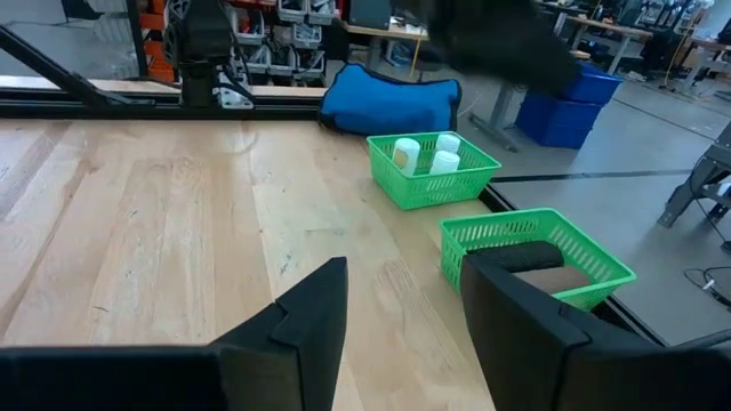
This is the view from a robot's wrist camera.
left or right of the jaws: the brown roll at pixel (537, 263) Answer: right
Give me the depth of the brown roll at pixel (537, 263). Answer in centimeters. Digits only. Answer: 37.2
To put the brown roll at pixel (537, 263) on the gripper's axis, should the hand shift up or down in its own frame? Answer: down
